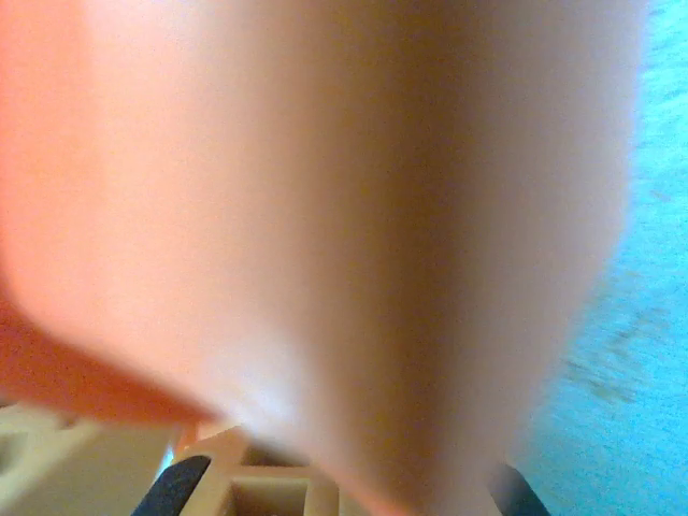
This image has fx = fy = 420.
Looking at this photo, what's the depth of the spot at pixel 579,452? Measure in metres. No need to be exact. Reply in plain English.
From the viewpoint of this photo, the spot at pixel 579,452 is 0.07 metres away.
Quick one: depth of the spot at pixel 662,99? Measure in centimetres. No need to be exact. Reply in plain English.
In camera coordinates, the spot at pixel 662,99 has a depth of 6 centimetres.
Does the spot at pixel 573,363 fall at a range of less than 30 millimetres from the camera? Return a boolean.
False
